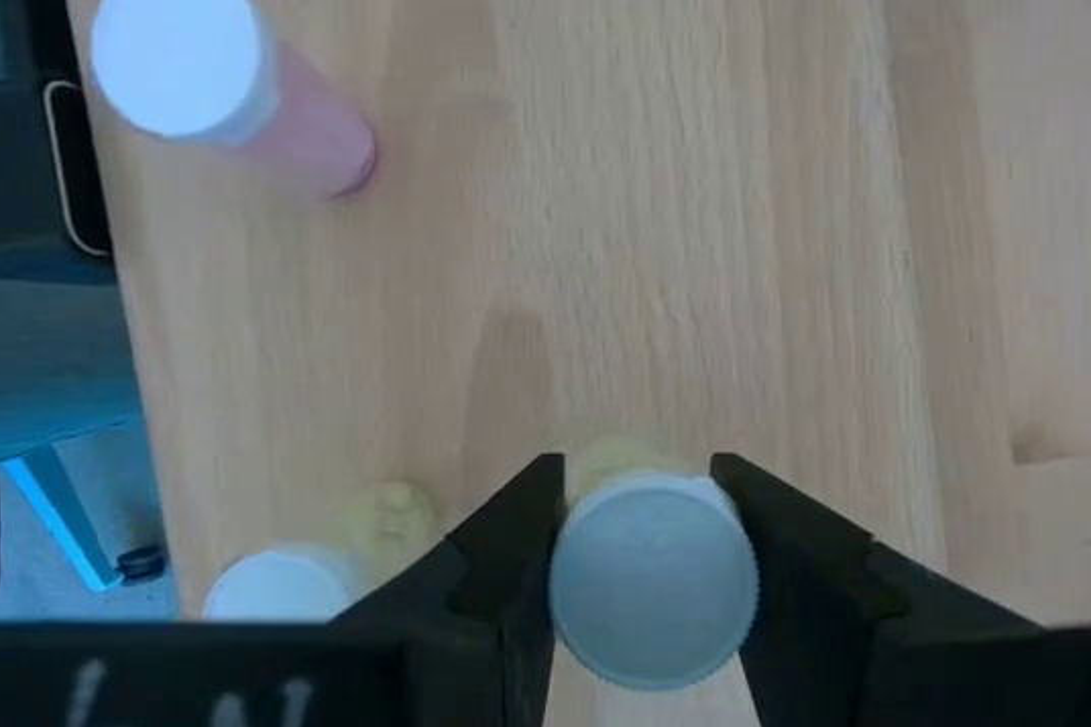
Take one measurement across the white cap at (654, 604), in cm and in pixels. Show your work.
Physical span ≈ 2.6 cm
Edge pixels: (654, 473), (654, 689)
Span in the image = 689 - 473 = 216 px
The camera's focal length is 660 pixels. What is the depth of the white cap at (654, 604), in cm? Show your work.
Depth = focal length * physical span / span in the image = 660 * 2.6 / 216 = 7.9 cm
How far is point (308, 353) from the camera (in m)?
0.17
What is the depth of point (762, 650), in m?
0.09
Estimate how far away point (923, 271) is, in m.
0.20
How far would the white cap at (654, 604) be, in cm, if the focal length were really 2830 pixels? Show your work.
Depth = focal length * physical span / span in the image = 2830 * 2.6 / 216 = 34.1 cm
